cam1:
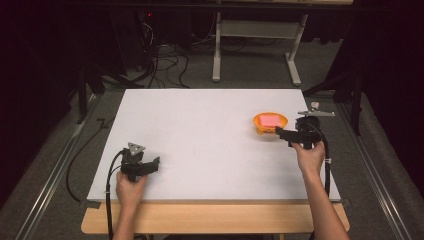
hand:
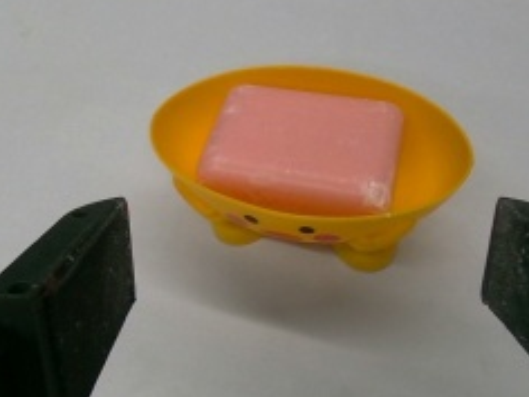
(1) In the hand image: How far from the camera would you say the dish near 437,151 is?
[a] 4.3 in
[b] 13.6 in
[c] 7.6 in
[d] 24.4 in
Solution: [c]
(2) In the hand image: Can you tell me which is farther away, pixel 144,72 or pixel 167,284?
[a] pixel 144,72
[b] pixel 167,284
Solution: [a]
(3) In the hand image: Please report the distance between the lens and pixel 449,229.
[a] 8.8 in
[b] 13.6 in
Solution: [a]
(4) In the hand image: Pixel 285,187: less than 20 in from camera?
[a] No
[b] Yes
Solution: [b]
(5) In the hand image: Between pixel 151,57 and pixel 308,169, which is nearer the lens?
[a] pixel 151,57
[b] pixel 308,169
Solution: [b]
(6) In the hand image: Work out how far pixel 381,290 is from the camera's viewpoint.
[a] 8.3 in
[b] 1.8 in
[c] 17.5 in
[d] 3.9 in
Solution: [a]
